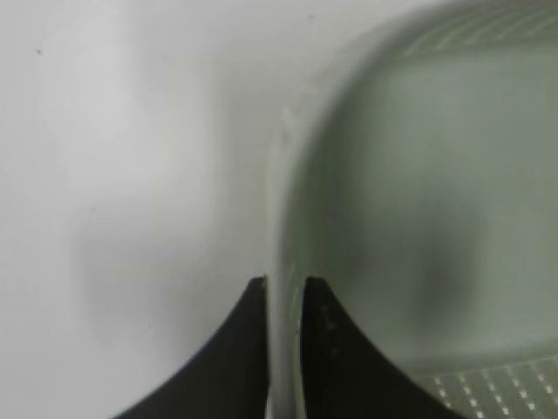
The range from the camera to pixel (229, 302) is 16.2 cm.
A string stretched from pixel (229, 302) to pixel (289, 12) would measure 10.4 cm.
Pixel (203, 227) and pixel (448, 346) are 10.8 cm apart.
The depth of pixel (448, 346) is 17.3 cm.
